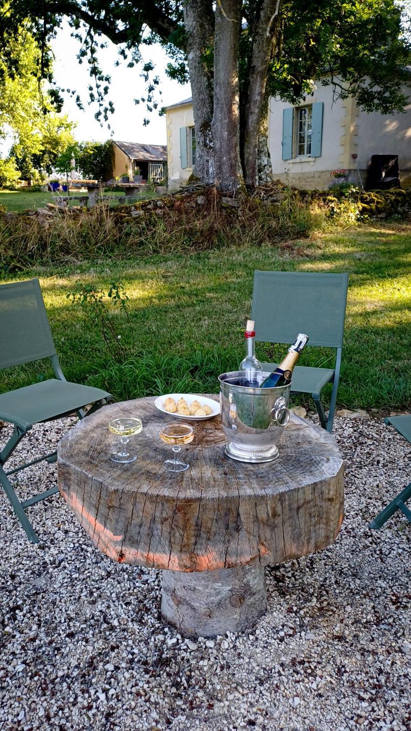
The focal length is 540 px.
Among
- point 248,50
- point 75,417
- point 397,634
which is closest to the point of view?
point 397,634

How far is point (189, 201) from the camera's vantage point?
29.4 ft

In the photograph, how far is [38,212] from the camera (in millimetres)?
8497

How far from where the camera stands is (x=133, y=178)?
28.1 m

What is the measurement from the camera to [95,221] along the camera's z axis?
857cm

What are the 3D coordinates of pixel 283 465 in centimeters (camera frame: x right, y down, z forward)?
(25, 32, 173)

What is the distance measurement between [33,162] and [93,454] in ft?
130

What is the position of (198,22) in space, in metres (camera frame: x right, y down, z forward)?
(-0.13, -5.97, 9.47)

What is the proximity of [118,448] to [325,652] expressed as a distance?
101cm

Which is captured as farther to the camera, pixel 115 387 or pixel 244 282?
pixel 244 282

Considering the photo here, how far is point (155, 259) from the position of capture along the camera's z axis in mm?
8273

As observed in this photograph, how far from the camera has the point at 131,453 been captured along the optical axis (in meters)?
1.83

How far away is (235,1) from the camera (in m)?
8.49

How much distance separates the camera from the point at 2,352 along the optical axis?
3155 mm

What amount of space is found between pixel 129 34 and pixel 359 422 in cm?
918

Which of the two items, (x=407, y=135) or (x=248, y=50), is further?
(x=407, y=135)

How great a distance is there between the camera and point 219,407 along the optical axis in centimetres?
215

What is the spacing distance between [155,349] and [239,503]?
337cm

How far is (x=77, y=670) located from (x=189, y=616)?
0.42 meters

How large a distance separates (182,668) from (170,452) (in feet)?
2.42

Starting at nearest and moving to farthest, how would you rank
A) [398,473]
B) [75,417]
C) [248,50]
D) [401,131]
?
1. [398,473]
2. [75,417]
3. [248,50]
4. [401,131]

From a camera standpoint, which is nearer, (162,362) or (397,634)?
(397,634)

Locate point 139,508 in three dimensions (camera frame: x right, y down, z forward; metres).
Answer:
(-0.20, 0.42, 1.61)
